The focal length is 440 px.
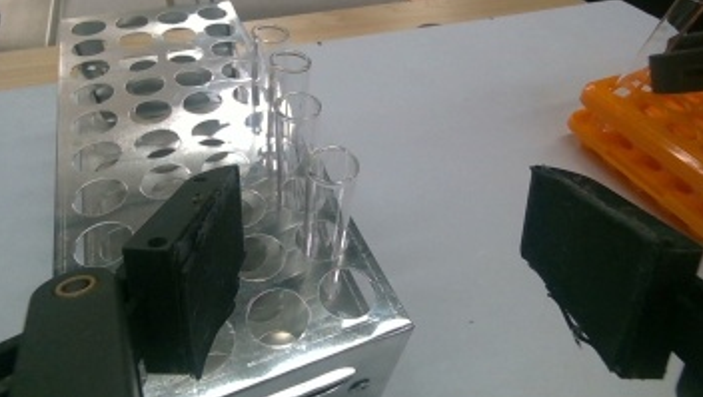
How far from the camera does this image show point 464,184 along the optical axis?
0.29 m

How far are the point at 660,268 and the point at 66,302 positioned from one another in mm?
88

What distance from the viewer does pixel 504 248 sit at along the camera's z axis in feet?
0.83

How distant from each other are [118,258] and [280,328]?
60 millimetres

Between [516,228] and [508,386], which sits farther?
[516,228]

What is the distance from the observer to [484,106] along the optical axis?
351mm

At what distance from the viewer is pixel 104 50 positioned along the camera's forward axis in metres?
0.23

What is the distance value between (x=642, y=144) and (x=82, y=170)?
12.00 inches

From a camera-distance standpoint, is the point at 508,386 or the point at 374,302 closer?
the point at 374,302

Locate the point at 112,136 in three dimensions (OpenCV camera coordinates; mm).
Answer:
(-103, -27, 183)

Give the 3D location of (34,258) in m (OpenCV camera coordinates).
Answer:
(-0.166, 0.032, 0.222)

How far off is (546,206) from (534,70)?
0.35m

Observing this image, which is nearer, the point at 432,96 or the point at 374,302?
the point at 374,302

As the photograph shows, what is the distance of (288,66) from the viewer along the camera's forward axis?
16.4 cm

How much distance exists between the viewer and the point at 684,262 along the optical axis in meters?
0.07

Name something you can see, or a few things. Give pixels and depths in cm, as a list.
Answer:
- metal test tube rack [116, 178]: 16.7 cm

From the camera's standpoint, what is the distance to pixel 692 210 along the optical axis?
0.26 meters

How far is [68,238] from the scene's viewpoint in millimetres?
146
